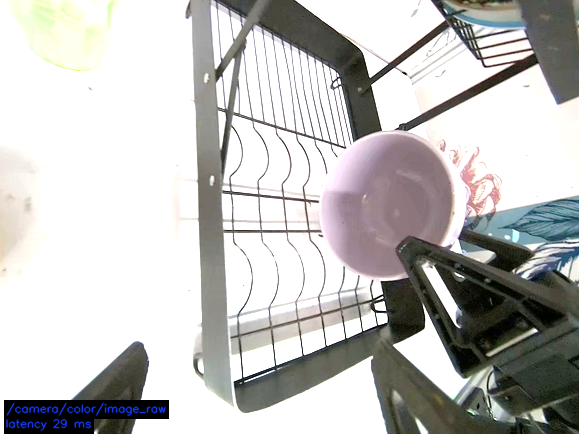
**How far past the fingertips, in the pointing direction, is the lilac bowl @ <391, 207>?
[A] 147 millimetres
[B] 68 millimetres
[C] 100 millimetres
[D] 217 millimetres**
[A]

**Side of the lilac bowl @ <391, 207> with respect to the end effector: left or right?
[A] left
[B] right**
[B]

